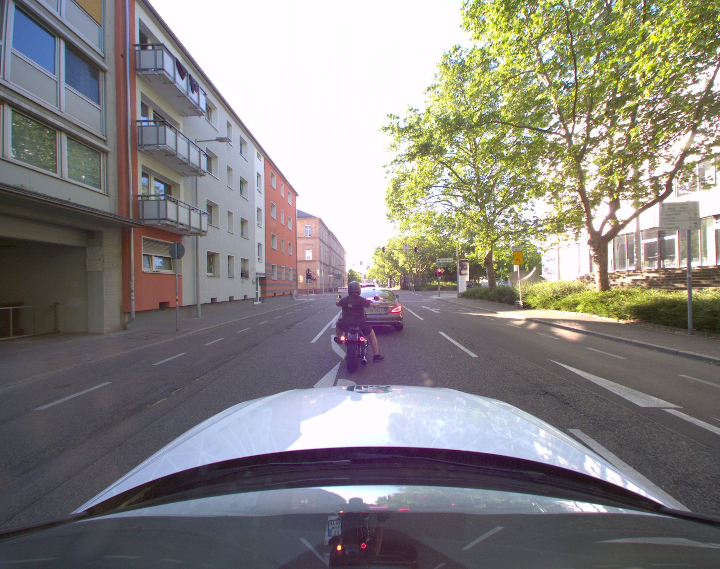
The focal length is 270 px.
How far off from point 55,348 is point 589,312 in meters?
17.5

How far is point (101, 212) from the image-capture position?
7.90 metres

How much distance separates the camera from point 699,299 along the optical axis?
7.80 m

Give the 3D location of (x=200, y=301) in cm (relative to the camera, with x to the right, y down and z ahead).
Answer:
(-830, 93, 1362)

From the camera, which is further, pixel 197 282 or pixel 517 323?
pixel 197 282

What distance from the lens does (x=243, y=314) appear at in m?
14.8

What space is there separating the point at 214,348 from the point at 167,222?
238 inches

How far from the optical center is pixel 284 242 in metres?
27.4

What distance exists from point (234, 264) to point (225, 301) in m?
2.48

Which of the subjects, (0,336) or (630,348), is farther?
(0,336)

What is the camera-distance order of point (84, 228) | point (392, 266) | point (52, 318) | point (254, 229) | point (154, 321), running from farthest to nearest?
point (392, 266), point (254, 229), point (154, 321), point (52, 318), point (84, 228)

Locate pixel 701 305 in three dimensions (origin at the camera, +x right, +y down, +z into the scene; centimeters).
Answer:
(941, 63, 753)

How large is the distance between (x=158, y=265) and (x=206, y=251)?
9.43 ft

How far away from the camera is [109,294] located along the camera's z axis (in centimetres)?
900

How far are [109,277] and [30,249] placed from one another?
9.45 feet

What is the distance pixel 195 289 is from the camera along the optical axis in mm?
13240

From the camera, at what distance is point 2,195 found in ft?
19.4

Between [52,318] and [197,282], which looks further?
[197,282]

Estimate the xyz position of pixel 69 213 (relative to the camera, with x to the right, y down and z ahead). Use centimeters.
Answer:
(-808, -187, 735)

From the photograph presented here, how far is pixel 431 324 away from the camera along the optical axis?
9987 mm

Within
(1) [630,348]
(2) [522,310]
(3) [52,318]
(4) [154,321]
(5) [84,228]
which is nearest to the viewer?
(1) [630,348]

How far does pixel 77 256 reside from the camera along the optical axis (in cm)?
905

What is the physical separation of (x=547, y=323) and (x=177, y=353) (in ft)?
39.9
